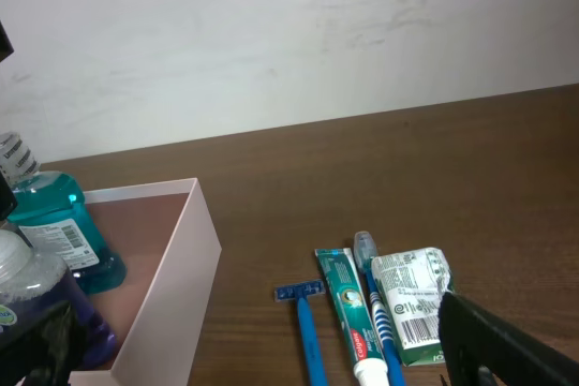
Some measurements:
The straight-line distance between the gripper tips and the toothbrush near (376, 314) is 199 millimetres.
